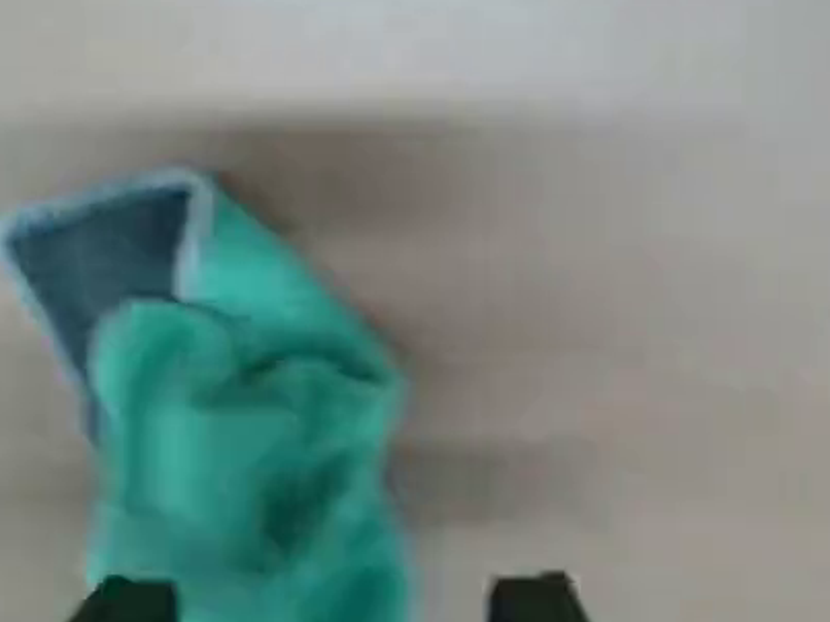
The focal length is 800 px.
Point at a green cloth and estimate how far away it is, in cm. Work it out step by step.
Location: (248, 396)
Edges: (101, 462), (384, 462)
Span in pixels = 384 - 101 = 283 px
Real span ~ 7.1 cm
Distance = focal length * real span / span in pixels = 800 * 7.1 / 283 = 20.1 cm
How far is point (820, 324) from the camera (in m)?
0.22
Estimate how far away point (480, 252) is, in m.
0.21
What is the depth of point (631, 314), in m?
0.22
